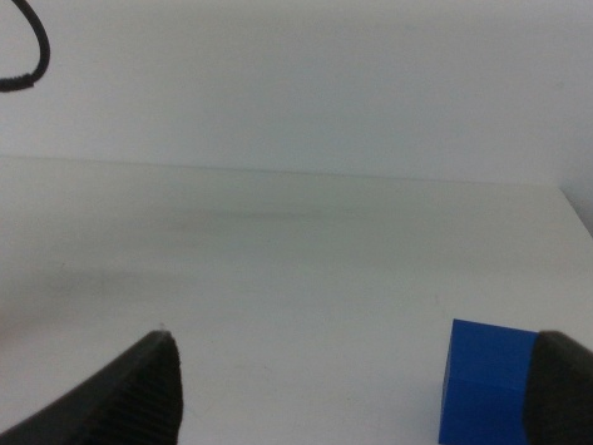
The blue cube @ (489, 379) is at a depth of 27.5 cm.
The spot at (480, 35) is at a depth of 56.1 cm.
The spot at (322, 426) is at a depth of 32.1 cm.
